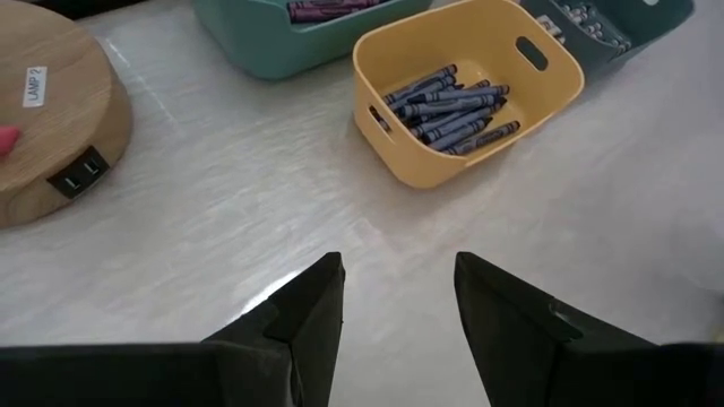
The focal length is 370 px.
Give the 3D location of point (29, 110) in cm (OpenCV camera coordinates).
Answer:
(-18.2, -5.3, 19.7)

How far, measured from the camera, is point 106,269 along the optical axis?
0.664 ft

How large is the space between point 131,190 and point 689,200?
0.441m

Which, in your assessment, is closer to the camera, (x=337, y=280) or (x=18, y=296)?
(x=337, y=280)

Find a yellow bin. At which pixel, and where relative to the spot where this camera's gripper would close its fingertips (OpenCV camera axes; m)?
[470, 96], offset (0.073, -0.107, 0.180)

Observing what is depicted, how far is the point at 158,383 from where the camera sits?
0.120 ft

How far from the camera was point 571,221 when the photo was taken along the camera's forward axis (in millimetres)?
286

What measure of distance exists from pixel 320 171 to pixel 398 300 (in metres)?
0.103

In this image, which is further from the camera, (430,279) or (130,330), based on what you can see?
(430,279)

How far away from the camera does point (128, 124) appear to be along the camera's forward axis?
0.764 feet

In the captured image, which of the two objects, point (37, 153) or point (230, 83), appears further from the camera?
point (230, 83)

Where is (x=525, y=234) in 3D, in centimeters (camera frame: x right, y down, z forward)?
(12.0, 2.0, 27.3)

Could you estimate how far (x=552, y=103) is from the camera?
0.281 m

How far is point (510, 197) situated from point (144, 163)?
260 mm

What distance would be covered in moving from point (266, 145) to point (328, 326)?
7.83 inches

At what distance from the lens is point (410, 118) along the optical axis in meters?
0.278

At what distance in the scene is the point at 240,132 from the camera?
10.16 inches

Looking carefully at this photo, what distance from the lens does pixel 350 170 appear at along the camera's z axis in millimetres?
265
